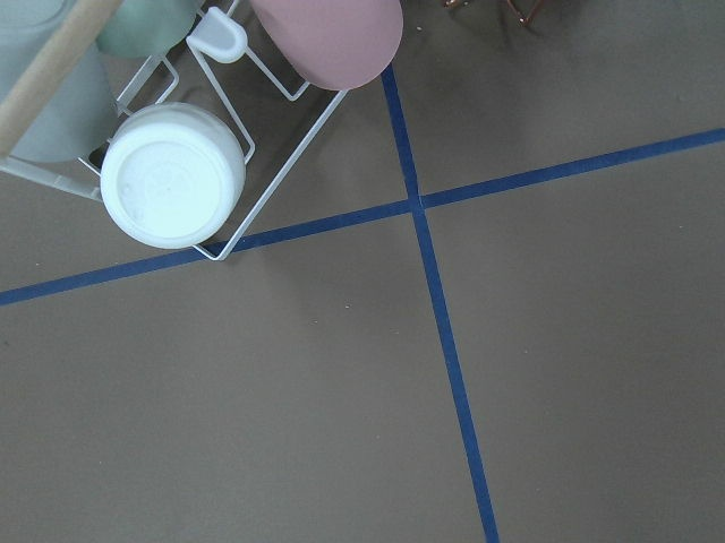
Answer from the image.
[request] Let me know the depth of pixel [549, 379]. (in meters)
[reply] 0.392m.
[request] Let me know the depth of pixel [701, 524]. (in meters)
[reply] 0.390m.
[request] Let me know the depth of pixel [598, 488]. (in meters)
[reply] 0.392m.
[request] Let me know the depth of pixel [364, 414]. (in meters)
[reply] 0.397m.
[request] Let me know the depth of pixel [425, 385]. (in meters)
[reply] 0.395m.
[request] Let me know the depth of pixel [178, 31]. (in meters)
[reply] 0.299m.
